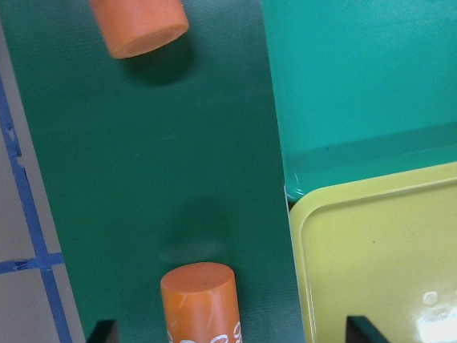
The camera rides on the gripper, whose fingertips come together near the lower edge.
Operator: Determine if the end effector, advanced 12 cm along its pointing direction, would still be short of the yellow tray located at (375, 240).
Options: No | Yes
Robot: Yes
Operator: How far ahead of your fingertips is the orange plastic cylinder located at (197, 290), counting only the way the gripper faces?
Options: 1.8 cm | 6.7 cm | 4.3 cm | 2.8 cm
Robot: 4.3 cm
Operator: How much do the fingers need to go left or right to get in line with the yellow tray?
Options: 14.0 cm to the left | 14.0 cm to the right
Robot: 14.0 cm to the right
